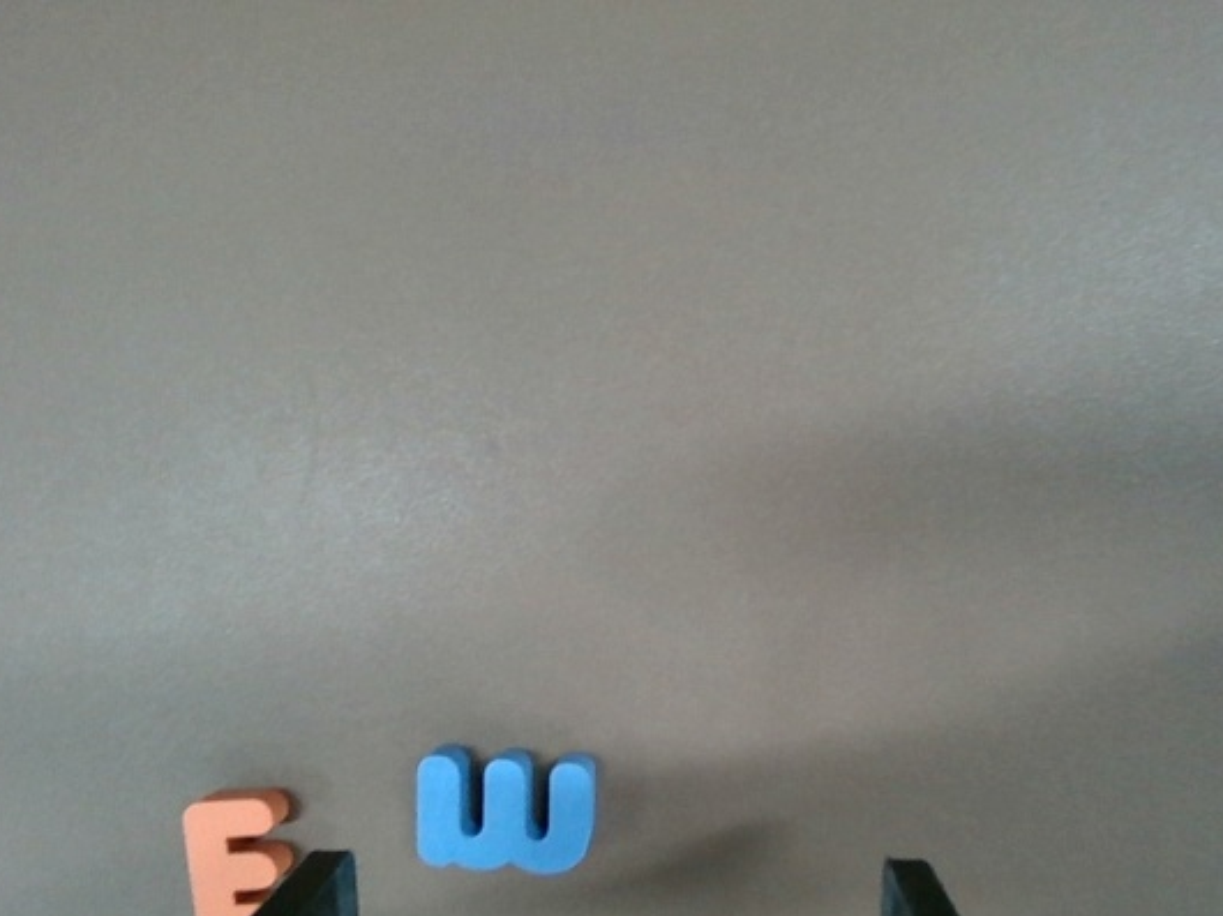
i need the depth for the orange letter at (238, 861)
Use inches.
7.5 inches
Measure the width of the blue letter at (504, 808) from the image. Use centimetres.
2.5 centimetres
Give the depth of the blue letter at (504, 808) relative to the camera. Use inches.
7.3 inches
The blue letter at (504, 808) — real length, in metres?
0.038 metres
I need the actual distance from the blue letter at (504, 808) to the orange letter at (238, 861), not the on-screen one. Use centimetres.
6.0 centimetres
